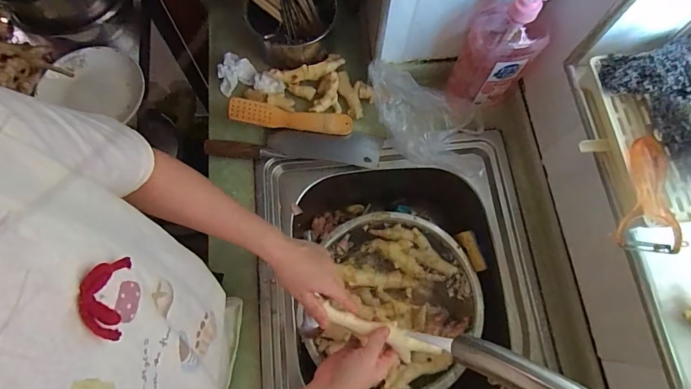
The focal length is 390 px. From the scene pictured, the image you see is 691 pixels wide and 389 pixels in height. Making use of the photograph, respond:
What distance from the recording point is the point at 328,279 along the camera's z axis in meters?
0.49

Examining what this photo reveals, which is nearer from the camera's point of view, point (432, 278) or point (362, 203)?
point (432, 278)

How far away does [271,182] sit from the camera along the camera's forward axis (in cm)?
66.8

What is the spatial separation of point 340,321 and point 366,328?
37 millimetres

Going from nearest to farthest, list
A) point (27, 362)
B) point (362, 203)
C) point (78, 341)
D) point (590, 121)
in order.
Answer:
point (27, 362), point (78, 341), point (590, 121), point (362, 203)

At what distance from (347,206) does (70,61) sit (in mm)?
579

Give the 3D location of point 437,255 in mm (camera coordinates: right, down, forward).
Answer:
(161, 107, 682)

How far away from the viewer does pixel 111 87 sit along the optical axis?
2.308 ft

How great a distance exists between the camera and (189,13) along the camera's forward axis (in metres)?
0.89

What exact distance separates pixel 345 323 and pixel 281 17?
0.53 metres

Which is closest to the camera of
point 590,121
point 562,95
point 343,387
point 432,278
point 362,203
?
point 343,387

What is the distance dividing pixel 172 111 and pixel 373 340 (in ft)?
3.29

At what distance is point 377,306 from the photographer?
644mm

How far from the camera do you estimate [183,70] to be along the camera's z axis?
1072mm

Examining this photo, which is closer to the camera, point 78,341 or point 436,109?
point 78,341

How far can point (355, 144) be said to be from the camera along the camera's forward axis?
67.4cm

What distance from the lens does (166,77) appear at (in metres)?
1.10

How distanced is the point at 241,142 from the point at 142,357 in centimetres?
41.2

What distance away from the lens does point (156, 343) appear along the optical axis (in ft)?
1.08

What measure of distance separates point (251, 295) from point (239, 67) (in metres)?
0.40

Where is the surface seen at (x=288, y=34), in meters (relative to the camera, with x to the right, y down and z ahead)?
(-0.105, -0.295, 0.720)

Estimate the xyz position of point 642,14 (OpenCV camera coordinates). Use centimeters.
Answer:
(33.9, -20.5, 44.5)

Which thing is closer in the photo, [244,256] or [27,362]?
[27,362]
